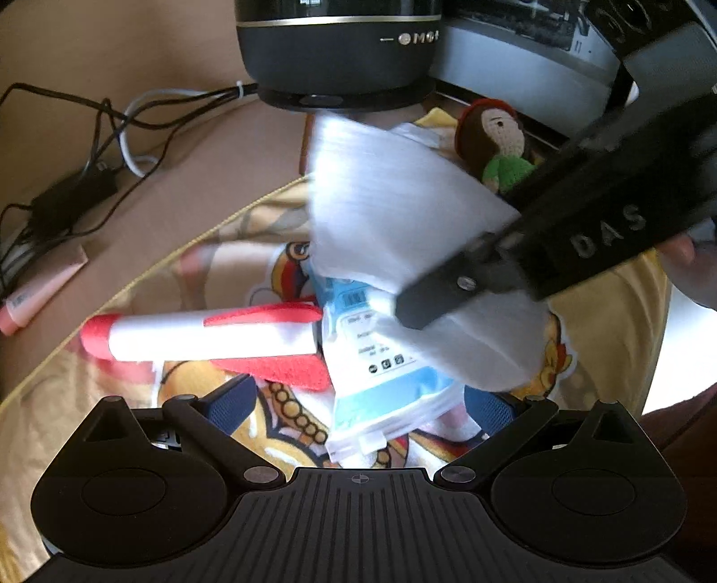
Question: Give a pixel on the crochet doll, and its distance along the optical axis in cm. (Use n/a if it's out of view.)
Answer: (492, 138), 25.1 centimetres

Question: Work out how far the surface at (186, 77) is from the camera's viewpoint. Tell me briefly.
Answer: Estimated at 30.9 centimetres.

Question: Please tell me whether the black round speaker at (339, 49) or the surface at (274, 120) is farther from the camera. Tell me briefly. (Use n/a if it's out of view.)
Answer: Probably the surface at (274, 120).

